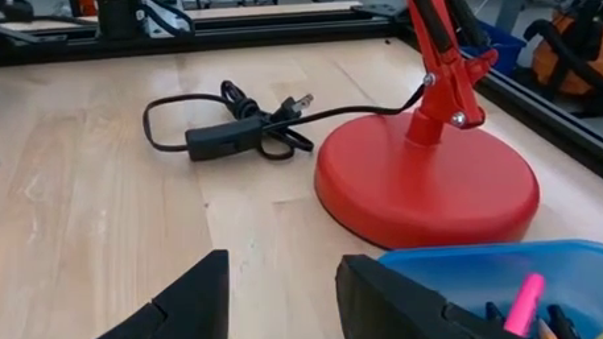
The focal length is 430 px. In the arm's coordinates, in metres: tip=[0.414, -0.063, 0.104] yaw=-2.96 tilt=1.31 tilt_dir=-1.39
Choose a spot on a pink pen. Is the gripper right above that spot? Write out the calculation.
Pink pen: pixel (523, 310)
Going straight down, the gripper lands: below the picture
Gap right in the picture: about 0.123 m
Gap up in the picture: about 0.055 m
Picture right, in the arm's axes = (cos(yaw), sin(yaw)) = (cos(-2.96), sin(-2.96)) = (-0.984, -0.181)
Picture up, in the arm's axes = (-sin(yaw), cos(yaw)) = (0.181, -0.984)
Move = gap right * picture right + gap up * picture up = 0.123 * (-0.984, -0.181) + 0.055 * (0.181, -0.984) = (-0.111, -0.076) m
Goal = tip + move = (0.414, -0.063) + (-0.111, -0.076) = (0.303, -0.139) m
Distance to move = sqrt((-0.111)^2 + (-0.076)^2) = 0.135 m
Lined up (within 0.02 m)? 0.135 >= 0.02, so no
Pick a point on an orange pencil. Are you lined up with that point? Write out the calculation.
Orange pencil: pixel (549, 337)
Going straight down, the gripper lands: below the picture
Gap right in the picture: about 0.137 m
Gap up in the picture: about 0.048 m
Picture right, in the arm's axes = (cos(yaw), sin(yaw)) = (cos(-2.96), sin(-2.96)) = (-0.984, -0.181)
Picture up, in the arm's axes = (-sin(yaw), cos(yaw)) = (0.181, -0.984)
Move = gap right * picture right + gap up * picture up = 0.137 * (-0.984, -0.181) + 0.048 * (0.181, -0.984) = (-0.126, -0.072) m
Goal = tip + move = (0.414, -0.063) + (-0.126, -0.072) = (0.288, -0.135) m
Distance to move = sqrt((-0.126)^2 + (-0.072)^2) = 0.145 m
Lined up (within 0.02 m)? 0.145 >= 0.02, so no
